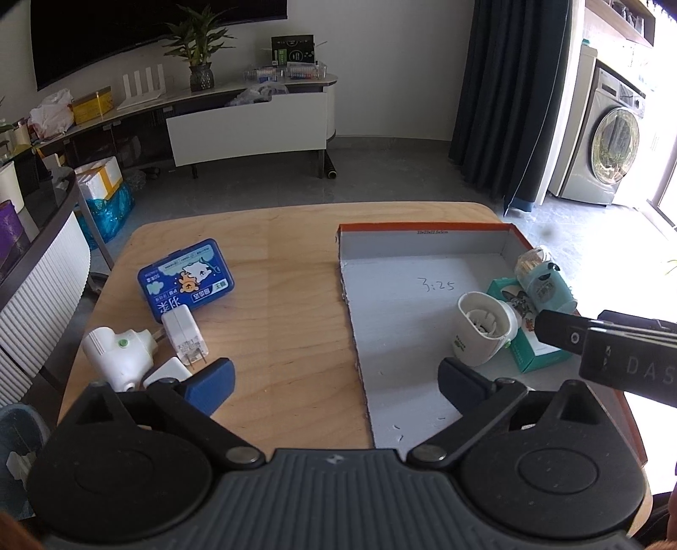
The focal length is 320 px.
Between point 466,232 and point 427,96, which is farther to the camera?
point 427,96

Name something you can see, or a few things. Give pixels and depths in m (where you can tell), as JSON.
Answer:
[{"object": "shallow orange-edged box", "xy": [423, 229], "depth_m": 0.336}, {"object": "wooden worktop", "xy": [275, 296], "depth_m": 0.316}, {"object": "blue tin", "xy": [186, 284], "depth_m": 0.273}, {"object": "small white block", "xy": [167, 375]}, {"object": "pale blue cylindrical container", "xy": [546, 288], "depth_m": 0.242}, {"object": "white charger", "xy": [185, 334], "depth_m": 0.232}]

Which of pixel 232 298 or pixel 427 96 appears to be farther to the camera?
pixel 427 96

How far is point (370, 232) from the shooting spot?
332 millimetres

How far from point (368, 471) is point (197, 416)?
0.05 m

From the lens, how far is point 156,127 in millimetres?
1134

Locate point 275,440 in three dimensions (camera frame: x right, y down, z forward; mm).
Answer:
(-46, 113, 214)

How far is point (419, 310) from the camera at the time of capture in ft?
0.99

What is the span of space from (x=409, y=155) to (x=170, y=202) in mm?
1184

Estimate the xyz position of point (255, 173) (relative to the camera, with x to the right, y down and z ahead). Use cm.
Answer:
(-36.6, -52.3, 132.8)

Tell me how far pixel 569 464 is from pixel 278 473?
0.06 meters

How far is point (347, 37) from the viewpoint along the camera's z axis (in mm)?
1098

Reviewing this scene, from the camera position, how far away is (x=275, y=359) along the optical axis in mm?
265

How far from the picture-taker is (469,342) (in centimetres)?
22.9

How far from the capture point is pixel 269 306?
1.004 feet

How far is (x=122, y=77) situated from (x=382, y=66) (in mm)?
1253

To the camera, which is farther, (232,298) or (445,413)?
(232,298)

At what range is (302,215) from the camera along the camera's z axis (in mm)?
420
